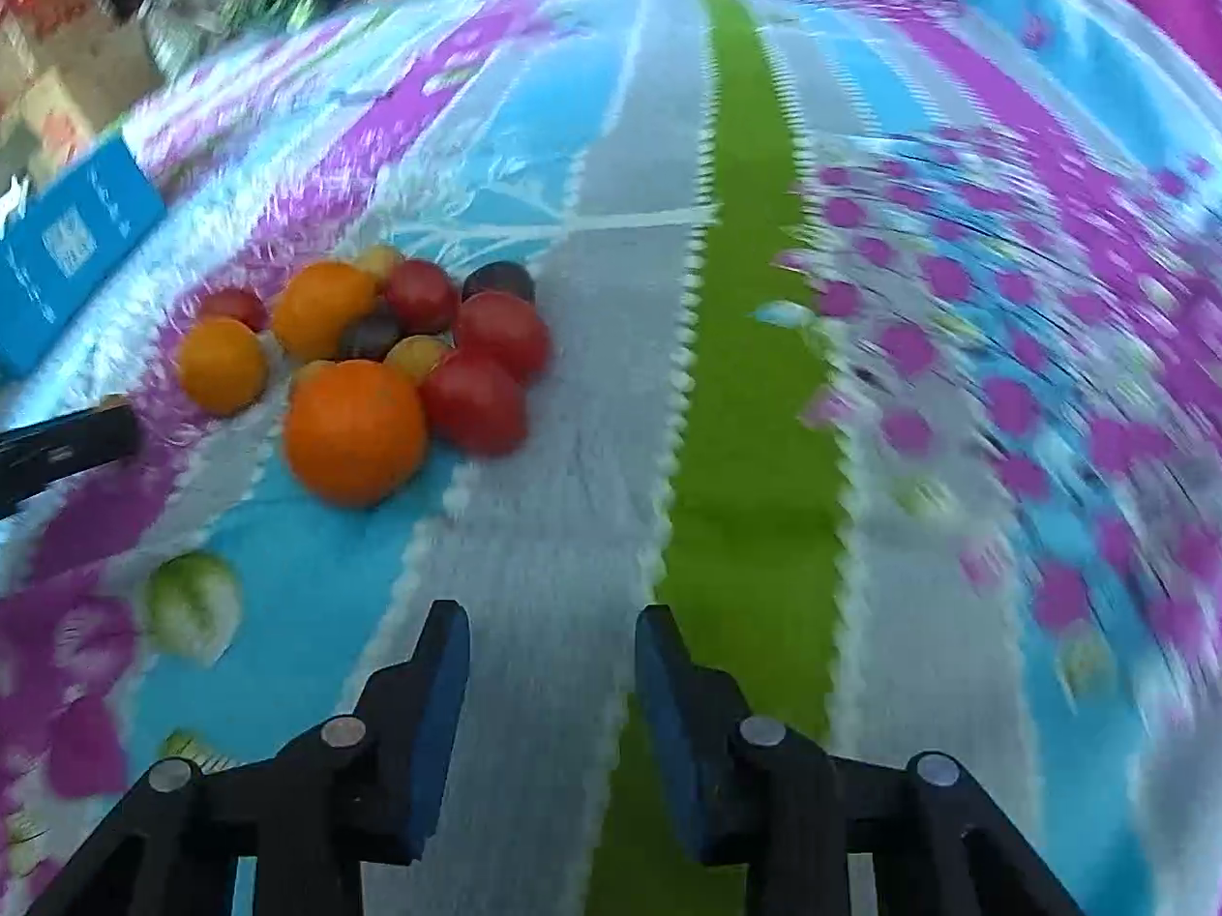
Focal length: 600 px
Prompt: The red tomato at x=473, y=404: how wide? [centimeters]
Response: 3.2 cm

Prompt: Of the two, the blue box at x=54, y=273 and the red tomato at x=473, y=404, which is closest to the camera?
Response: the red tomato

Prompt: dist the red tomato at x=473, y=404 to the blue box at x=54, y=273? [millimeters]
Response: 337 mm

